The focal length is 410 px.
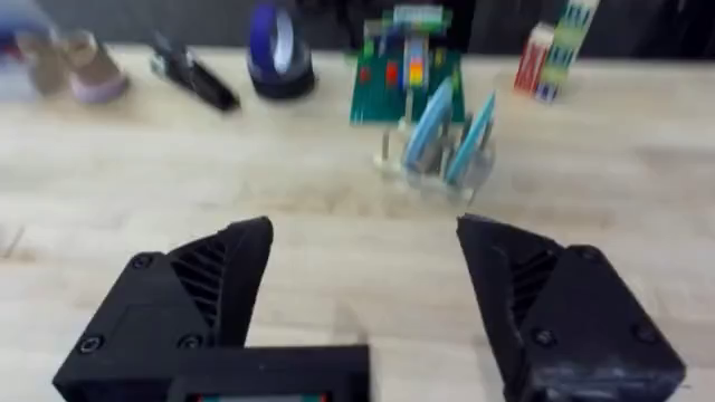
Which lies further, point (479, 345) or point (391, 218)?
point (391, 218)

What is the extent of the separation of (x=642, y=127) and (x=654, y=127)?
14 millimetres

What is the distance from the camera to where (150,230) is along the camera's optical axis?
477mm

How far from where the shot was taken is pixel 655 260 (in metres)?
0.430

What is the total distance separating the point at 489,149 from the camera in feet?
1.726

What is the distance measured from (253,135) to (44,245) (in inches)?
10.81

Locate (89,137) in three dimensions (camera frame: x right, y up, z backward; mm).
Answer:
(-383, 81, -574)

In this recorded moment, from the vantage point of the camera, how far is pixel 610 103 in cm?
57.4

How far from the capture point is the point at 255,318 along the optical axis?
41.1cm

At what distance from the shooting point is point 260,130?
569 mm

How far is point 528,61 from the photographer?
0.558 metres

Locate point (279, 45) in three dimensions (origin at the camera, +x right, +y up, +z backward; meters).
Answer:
(-0.122, 0.222, -0.603)

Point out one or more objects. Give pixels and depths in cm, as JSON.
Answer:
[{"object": "teal plates", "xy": [431, 123], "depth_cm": 42.5}, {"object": "dish rack", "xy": [438, 162], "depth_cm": 50.5}]

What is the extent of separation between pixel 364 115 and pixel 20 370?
0.471m

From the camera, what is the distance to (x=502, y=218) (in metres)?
0.468

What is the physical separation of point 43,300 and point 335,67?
483mm

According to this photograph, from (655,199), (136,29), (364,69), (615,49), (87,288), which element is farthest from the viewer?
(136,29)

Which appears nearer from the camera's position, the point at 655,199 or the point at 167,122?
the point at 655,199
